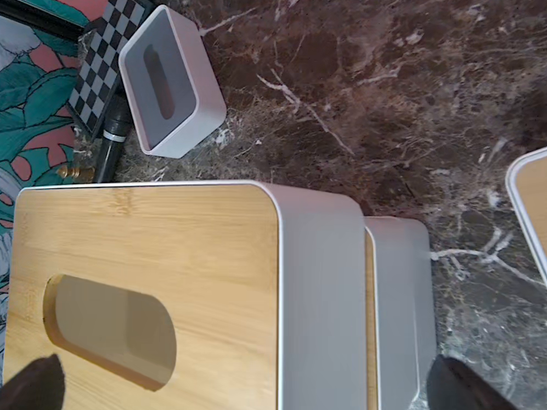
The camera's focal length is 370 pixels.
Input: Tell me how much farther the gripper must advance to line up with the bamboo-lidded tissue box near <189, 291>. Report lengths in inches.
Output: 1.9 in.
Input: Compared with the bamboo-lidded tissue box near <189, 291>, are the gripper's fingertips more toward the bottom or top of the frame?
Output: The gripper's fingertips are closer to the bottom edge than the bamboo-lidded tissue box near <189, 291>.
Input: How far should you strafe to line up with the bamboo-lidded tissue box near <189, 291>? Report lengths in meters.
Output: Estimate: 0.021 m left.
